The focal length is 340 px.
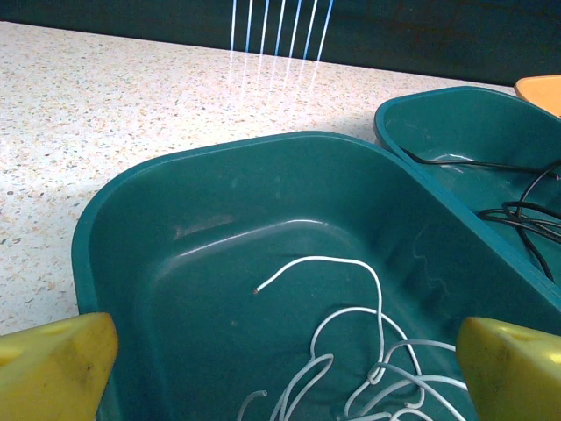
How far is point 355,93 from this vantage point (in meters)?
0.387

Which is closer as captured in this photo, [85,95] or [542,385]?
[542,385]

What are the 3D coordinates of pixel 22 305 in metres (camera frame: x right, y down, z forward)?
(-0.126, 0.047, 0.164)

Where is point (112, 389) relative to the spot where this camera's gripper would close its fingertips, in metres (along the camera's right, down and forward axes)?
(-0.049, 0.016, 0.002)

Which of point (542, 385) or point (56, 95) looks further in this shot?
point (56, 95)

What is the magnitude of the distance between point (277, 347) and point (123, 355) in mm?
70

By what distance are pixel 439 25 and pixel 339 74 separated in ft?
0.472

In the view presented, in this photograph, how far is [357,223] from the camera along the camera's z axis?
0.700ft

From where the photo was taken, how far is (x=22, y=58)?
32.6cm

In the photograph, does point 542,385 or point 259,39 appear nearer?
point 542,385

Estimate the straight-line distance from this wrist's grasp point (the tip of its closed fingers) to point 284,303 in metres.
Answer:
0.091

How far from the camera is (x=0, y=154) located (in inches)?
9.14

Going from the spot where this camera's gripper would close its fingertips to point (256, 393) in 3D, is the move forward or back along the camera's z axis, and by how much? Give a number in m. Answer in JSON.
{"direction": "forward", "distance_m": 0.057}

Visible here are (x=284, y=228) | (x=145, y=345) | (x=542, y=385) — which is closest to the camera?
(x=542, y=385)

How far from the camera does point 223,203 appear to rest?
0.614 ft

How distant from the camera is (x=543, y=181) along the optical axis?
26.9 centimetres

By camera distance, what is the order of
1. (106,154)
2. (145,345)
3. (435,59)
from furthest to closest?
(435,59), (106,154), (145,345)

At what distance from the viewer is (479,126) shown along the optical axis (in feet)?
0.950

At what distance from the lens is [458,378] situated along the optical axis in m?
0.168

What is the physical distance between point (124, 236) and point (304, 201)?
10.7 cm

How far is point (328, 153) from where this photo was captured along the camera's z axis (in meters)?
0.196

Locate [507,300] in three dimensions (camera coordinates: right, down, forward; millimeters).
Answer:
(100, 40, 149)

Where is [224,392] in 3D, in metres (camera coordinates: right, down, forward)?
(-0.024, 0.080, 0.148)

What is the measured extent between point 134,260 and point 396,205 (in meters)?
0.139

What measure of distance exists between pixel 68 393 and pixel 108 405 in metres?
0.020

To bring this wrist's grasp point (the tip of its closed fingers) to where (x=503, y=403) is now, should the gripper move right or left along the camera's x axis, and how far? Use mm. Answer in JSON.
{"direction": "right", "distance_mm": 48}

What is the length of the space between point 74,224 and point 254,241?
0.108 m
